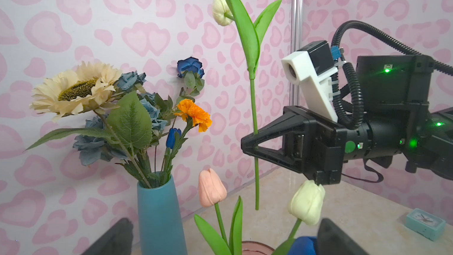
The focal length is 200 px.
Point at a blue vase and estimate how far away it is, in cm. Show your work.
Location: (161, 233)
Edge pixels: (139, 235), (182, 229)
Span in pixels = √((182 - 139)² + (235 - 229)²) = 43 px
Actual span ≈ 8.7 cm
Depth = focal length × actual span / span in pixels = 200 × 8.7 / 43 = 40.5 cm
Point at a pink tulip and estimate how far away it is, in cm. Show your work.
Location: (211, 187)
Edge pixels: (198, 192), (221, 181)
Span in pixels = √((221 - 198)² + (192 - 181)²) = 25 px
Actual span ≈ 3.1 cm
Depth = focal length × actual span / span in pixels = 200 × 3.1 / 25 = 24.8 cm
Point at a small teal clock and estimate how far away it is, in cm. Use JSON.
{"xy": [423, 222], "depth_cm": 51.2}
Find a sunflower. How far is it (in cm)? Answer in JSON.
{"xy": [76, 92], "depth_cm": 23.1}
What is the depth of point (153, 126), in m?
0.345
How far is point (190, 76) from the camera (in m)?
0.525
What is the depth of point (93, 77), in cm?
26.1
